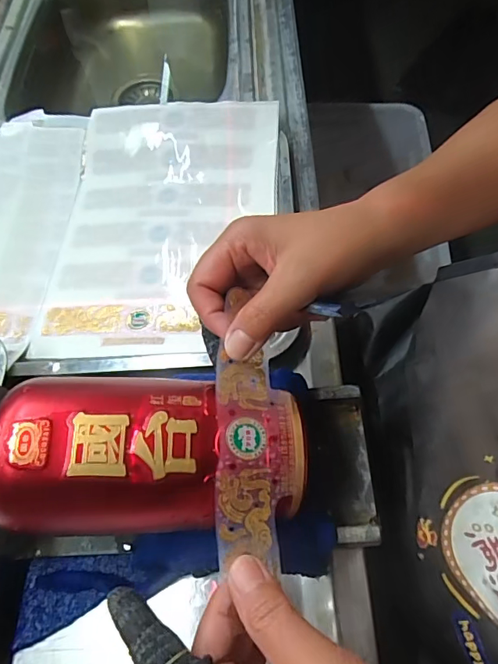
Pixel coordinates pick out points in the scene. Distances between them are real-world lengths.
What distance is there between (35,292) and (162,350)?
5.92 inches

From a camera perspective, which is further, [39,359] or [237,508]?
[39,359]

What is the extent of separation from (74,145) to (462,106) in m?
1.58

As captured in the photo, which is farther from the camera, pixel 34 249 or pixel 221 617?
pixel 34 249

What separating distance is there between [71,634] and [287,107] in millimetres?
522

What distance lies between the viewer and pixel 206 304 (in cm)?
26.3

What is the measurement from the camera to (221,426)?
9.46 inches

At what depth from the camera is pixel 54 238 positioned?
1.502ft

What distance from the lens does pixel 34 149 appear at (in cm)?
51.2

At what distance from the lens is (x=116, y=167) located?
49.6cm

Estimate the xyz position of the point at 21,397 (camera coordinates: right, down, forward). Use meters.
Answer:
(-0.117, 0.034, 0.237)

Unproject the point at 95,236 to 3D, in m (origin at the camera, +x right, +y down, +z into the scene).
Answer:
(-0.153, -0.094, 0.455)

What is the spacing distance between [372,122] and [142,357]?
102.9 cm

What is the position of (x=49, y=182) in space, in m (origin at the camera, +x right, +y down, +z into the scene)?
(-0.217, -0.163, 0.499)

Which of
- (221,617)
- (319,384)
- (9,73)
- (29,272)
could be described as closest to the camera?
(221,617)

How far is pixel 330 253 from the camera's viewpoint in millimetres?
247

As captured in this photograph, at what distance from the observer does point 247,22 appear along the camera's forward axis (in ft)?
1.99

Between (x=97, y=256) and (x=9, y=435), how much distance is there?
0.26 metres

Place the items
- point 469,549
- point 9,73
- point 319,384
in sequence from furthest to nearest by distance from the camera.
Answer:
1. point 9,73
2. point 319,384
3. point 469,549

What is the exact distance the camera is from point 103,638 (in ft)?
0.97

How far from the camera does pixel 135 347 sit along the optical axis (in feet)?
1.24

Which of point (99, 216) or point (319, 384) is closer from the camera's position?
point (319, 384)

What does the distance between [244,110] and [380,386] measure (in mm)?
328
